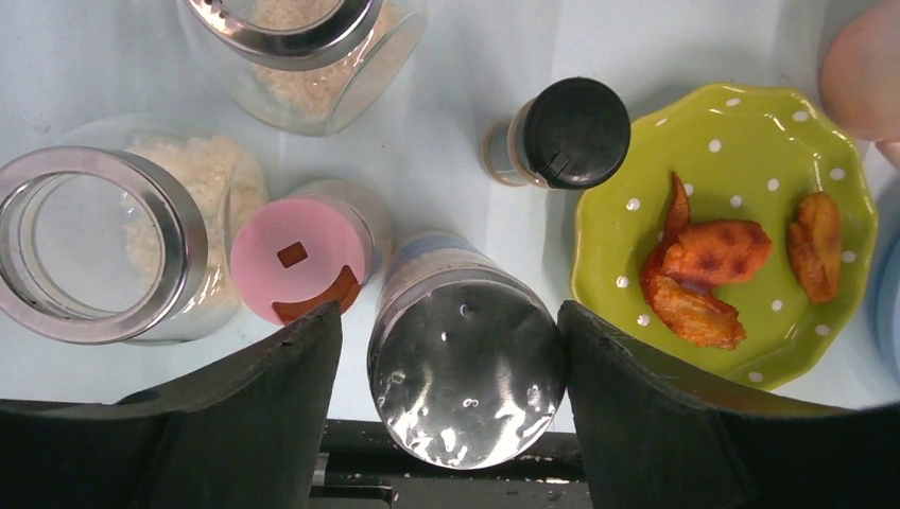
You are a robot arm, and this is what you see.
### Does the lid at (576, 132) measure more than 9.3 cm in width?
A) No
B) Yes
A

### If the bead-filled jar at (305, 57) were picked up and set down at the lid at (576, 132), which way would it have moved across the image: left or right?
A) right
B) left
A

